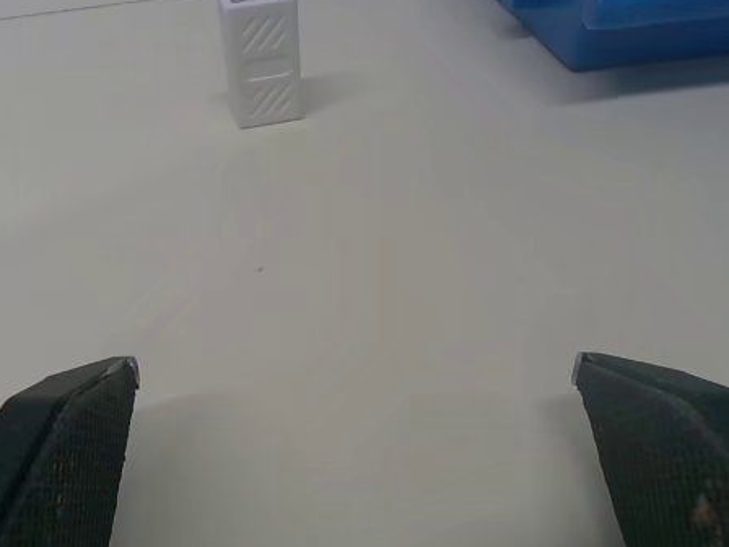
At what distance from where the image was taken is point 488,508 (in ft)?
0.315

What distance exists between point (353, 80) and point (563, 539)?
14.7cm

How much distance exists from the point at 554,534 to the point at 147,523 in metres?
0.060

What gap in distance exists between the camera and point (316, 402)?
10.8 centimetres

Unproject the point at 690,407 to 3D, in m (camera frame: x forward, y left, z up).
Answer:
(0.074, -0.036, -0.015)

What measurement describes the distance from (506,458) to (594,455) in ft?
0.046

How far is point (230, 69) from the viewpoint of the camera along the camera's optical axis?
172mm

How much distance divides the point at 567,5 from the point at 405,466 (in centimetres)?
14.9

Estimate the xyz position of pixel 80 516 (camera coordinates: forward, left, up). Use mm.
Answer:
(71, 34, -29)

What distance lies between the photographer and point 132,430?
0.333 feet

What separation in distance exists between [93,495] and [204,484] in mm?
22

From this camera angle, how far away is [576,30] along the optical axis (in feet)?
0.628

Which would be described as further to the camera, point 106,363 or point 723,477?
point 106,363

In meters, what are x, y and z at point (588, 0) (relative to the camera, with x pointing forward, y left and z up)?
(0.177, -0.058, 0.071)

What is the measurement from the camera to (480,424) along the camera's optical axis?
10.7cm

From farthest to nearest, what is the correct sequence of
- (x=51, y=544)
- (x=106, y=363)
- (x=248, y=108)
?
(x=248, y=108) → (x=106, y=363) → (x=51, y=544)

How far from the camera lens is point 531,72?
206mm

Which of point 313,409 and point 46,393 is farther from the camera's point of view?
point 313,409

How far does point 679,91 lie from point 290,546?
17.5 centimetres

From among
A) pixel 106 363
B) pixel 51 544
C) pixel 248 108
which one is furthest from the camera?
pixel 248 108

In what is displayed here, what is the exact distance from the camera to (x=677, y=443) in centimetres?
7.5

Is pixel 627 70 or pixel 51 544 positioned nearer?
pixel 51 544

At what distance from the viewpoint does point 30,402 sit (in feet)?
0.232
